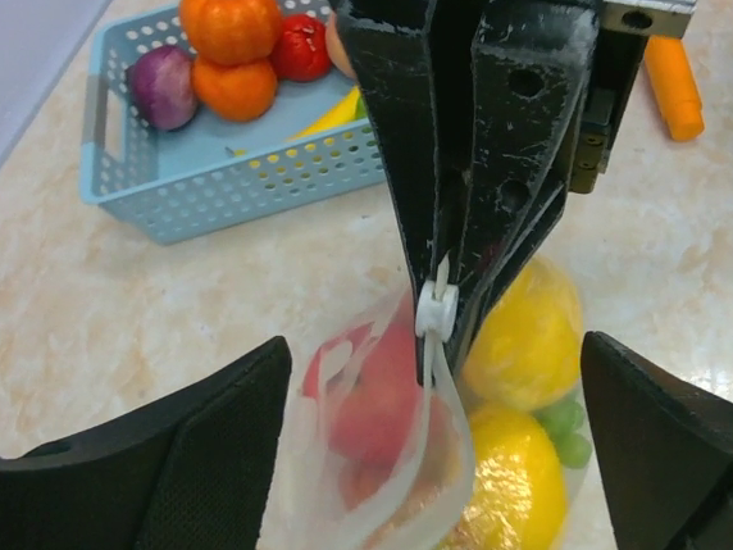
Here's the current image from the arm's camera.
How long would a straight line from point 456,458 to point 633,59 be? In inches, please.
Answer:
roughly 5.2 in
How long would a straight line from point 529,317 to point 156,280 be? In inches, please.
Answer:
roughly 13.8 in
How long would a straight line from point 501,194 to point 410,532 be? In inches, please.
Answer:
roughly 4.8 in
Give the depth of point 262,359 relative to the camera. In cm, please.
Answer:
It's roughly 13.0 cm from the lens.
